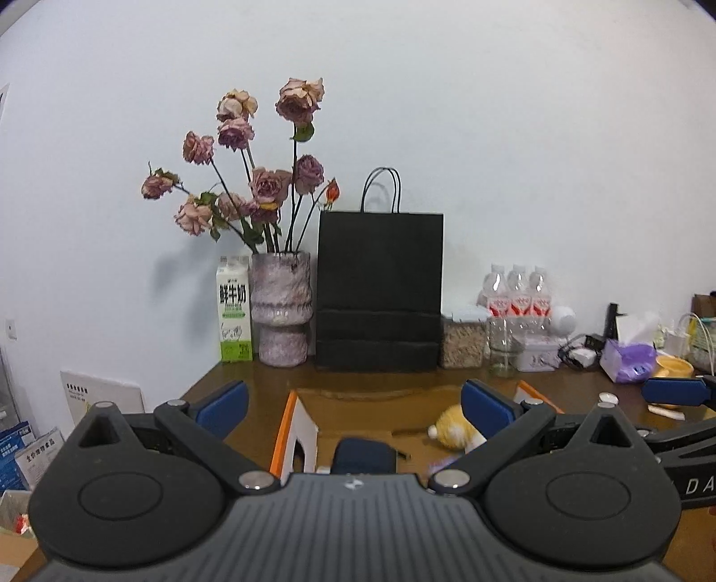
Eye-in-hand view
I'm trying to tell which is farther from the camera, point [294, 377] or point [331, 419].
Point [294, 377]
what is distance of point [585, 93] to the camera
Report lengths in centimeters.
67.6 cm
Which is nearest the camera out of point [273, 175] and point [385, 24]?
Point [273, 175]
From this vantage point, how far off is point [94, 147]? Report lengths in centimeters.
74.2 cm
